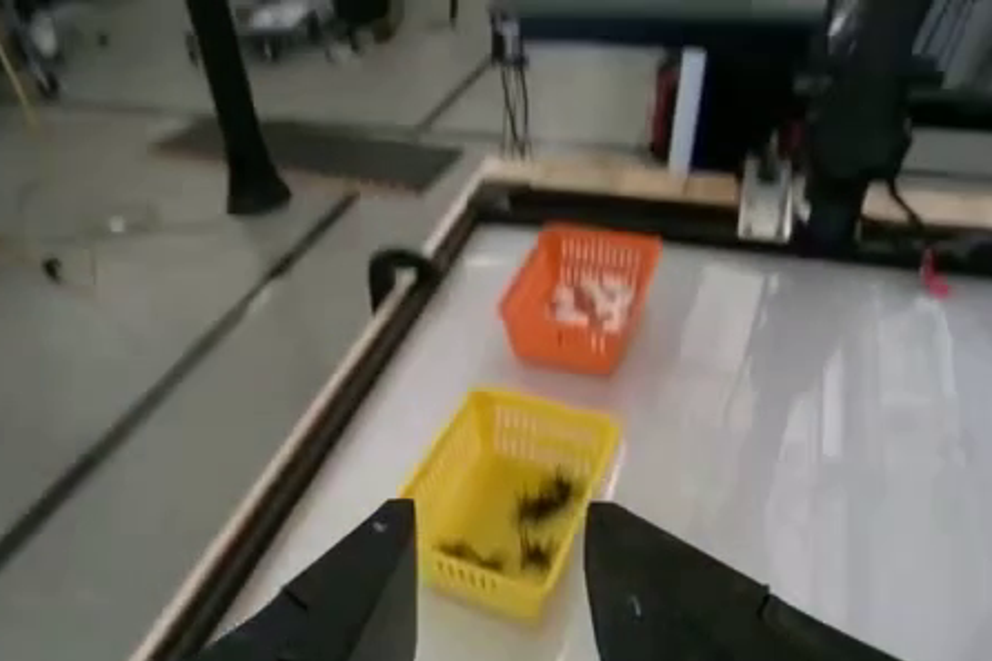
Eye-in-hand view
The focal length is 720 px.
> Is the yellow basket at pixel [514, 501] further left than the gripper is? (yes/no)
No.
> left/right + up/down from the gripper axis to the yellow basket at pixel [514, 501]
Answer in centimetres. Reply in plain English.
The in-plane displacement from the gripper axis to the yellow basket at pixel [514, 501] amounts to 4.3 centimetres right and 18.2 centimetres down.
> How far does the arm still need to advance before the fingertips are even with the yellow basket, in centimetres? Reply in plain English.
To be level with the yellow basket, the gripper must still advance 36.3 centimetres.
